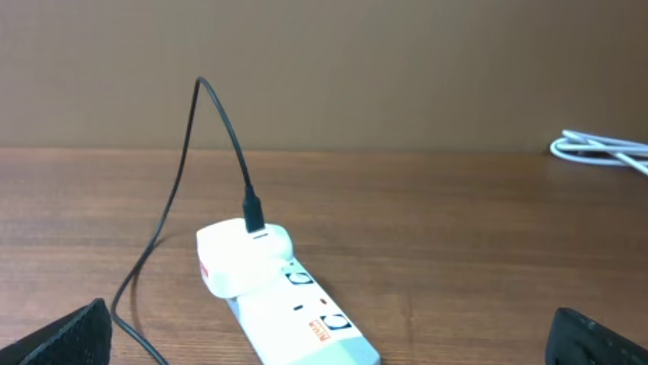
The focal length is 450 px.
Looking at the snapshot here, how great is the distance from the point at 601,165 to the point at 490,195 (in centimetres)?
19.7

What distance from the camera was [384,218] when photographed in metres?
0.49

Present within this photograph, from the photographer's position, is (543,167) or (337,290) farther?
(543,167)

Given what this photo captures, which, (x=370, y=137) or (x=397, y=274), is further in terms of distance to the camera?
(x=370, y=137)

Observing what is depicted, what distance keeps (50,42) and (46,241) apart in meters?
0.29

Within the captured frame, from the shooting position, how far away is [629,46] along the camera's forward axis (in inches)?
22.86

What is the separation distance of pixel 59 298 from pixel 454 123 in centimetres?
51.2

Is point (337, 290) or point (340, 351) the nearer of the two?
point (340, 351)

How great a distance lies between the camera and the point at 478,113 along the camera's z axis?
63.0 centimetres

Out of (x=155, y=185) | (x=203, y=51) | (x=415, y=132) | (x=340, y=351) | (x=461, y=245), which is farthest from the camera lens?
(x=415, y=132)

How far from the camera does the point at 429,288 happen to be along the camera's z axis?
391mm

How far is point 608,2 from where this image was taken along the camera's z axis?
55.4 centimetres

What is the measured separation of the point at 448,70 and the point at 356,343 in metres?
0.42

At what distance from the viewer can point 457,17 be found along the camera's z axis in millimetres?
568

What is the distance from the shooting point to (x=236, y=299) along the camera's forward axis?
34.3 cm

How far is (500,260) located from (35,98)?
24.92 inches

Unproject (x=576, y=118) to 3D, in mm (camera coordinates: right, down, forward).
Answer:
(357, -91, 629)

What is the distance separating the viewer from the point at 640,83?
60.3cm

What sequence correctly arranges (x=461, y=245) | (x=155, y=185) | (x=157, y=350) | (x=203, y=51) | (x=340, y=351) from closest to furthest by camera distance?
(x=340, y=351), (x=157, y=350), (x=461, y=245), (x=155, y=185), (x=203, y=51)

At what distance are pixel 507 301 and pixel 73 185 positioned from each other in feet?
1.64

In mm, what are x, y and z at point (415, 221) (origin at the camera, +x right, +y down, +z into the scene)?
(98, 41, 484)

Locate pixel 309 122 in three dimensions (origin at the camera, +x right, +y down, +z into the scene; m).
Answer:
(-0.020, -0.085, 0.639)

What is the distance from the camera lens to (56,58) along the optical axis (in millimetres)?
601
